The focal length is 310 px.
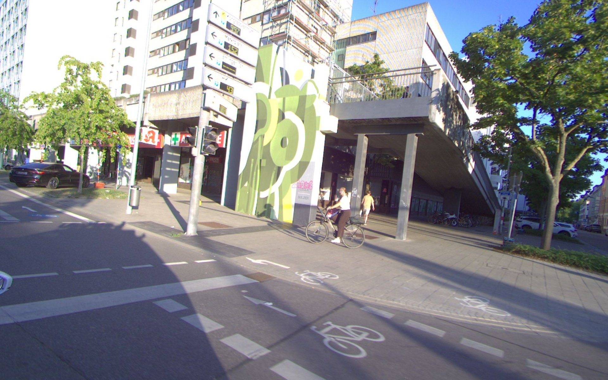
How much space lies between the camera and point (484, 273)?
8.32 m

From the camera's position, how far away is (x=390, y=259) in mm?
8797

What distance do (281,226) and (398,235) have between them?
479 centimetres

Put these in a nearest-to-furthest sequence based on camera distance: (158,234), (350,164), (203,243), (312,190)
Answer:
1. (203,243)
2. (158,234)
3. (312,190)
4. (350,164)

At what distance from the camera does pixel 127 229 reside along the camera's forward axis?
376 inches

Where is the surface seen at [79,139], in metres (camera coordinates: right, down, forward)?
(-10.12, -2.55, 14.01)

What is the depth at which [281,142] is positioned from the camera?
14706mm

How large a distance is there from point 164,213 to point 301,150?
6.55 meters

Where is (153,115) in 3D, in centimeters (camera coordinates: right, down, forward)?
(-1030, -540, 2119)

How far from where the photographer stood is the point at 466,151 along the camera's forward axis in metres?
16.1

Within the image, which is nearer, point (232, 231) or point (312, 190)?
point (232, 231)

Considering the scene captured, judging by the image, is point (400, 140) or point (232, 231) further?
point (400, 140)

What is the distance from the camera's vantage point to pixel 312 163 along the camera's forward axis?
535 inches

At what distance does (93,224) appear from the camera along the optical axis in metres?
9.60

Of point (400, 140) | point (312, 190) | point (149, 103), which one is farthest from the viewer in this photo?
point (149, 103)

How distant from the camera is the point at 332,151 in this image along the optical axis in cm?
2672

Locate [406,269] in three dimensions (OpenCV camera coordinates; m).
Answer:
(2.56, 1.72, 7.93)

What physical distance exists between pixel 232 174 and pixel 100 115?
7901 mm

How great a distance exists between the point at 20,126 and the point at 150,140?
16211mm

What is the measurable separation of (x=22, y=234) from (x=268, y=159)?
965cm

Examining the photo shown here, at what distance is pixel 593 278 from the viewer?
9671 mm

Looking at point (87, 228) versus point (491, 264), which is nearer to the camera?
point (87, 228)

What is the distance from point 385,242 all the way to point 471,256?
9.55 ft
